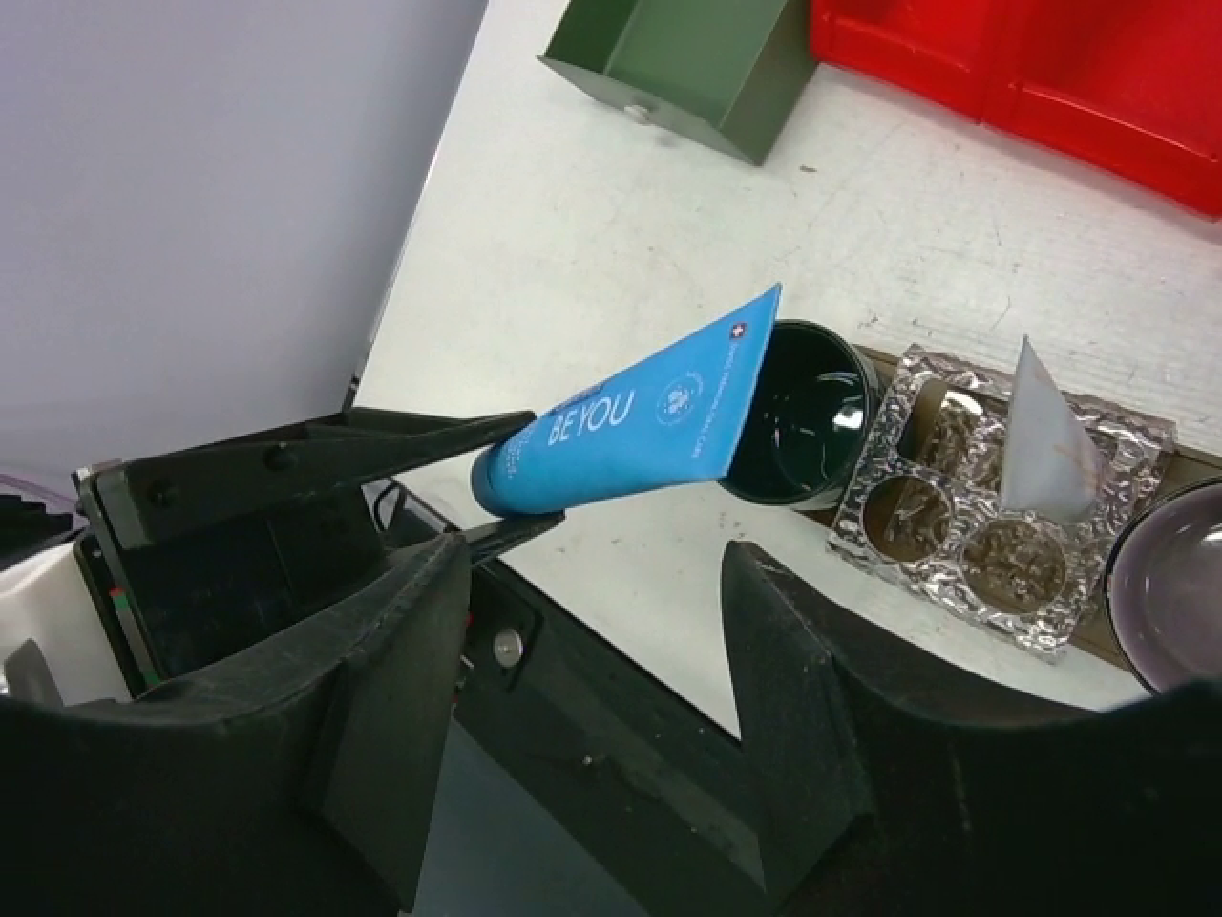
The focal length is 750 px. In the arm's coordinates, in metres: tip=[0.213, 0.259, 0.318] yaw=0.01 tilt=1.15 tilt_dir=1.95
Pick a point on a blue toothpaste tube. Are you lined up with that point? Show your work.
Blue toothpaste tube: at (659, 425)
Spot straight below the gripper: (917, 562)
Offset right in the image ≈ 0.000 m
Offset up in the image ≈ 0.028 m
Image right, in the arm's axes = (cos(yaw), sin(yaw)) = (cos(0.01), sin(0.01)) = (1.000, 0.010)
Image up, in the arm's axes = (-sin(yaw), cos(yaw)) = (-0.010, 1.000)
Move = offset right × image right + offset up × image up = 0.000 × (1.000, 0.010) + 0.028 × (-0.010, 1.000) = (0.000, 0.028) m
New position = tip + move = (0.213, 0.259) + (0.000, 0.028) = (0.213, 0.287) m
Distance to move = √(0.000² + 0.028²) = 0.028 m
Lined up (within 0.02 m)? 0.028 ≥ 0.02, so no
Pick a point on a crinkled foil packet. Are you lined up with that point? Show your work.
Crinkled foil packet: at (923, 524)
Spot straight below the gripper: (917, 562)
Offset right in the image ≈ 0.003 m
Offset up in the image ≈ 0.015 m
Image right, in the arm's axes = (cos(yaw), sin(yaw)) = (cos(0.01), sin(0.01)) = (1.000, 0.010)
Image up, in the arm's axes = (-sin(yaw), cos(yaw)) = (-0.010, 1.000)
Move = offset right × image right + offset up × image up = 0.003 × (1.000, 0.010) + 0.015 × (-0.010, 1.000) = (0.003, 0.015) m
New position = tip + move = (0.213, 0.259) + (0.003, 0.015) = (0.216, 0.274) m
Distance to move = √(0.003² + 0.015²) = 0.015 m
Lined up (within 0.02 m)? 0.015 < 0.02, so yes
